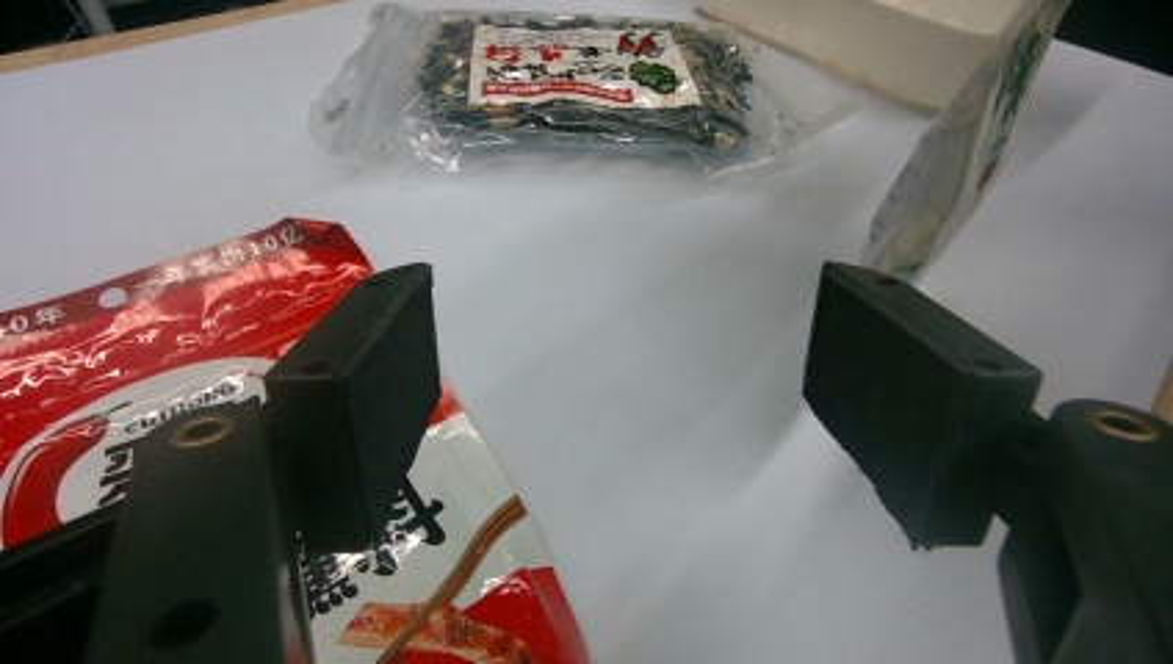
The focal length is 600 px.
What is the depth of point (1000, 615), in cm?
17.1
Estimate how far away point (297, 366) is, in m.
0.075
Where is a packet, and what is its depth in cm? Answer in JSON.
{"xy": [466, 89], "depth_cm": 30.8}
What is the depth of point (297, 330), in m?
0.205
